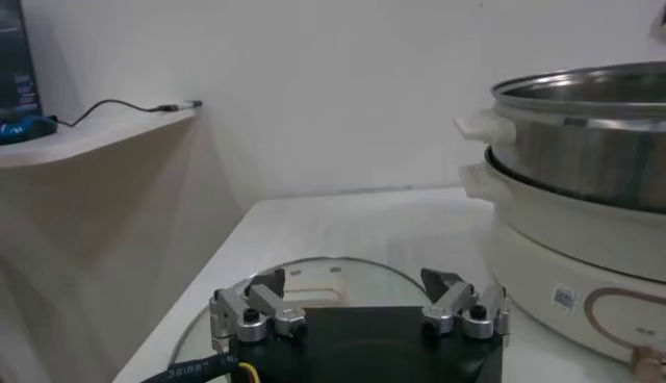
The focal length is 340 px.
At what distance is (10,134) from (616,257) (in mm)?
696

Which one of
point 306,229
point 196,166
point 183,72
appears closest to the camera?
point 306,229

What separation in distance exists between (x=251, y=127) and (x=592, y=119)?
0.600 metres

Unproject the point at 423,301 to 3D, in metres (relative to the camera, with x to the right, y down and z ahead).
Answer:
(0.097, 0.119, 0.382)

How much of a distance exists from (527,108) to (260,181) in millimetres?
569

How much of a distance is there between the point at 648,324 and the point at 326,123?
558 mm

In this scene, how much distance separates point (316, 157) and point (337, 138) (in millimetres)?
59

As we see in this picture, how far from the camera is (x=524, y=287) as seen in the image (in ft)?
1.072

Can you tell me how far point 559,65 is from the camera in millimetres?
591

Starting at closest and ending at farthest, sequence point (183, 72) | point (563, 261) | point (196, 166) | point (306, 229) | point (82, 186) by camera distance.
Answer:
point (563, 261), point (306, 229), point (183, 72), point (196, 166), point (82, 186)

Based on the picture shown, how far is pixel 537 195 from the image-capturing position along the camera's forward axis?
0.284 m

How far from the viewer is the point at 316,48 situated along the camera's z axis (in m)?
0.641

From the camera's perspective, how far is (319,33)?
631mm

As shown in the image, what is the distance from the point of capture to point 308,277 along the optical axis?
1.418 ft

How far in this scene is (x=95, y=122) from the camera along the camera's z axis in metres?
0.606

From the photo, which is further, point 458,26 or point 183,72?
point 183,72

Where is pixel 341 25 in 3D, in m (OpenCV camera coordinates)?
(0.010, -0.308, 0.621)

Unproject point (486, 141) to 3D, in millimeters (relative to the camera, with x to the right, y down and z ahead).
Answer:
(139, -50, 315)

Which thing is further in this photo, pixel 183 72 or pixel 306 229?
pixel 183 72

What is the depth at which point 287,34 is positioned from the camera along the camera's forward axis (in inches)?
25.20

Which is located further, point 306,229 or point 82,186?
point 82,186

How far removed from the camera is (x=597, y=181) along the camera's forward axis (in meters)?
0.240

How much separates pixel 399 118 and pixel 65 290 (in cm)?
100.3
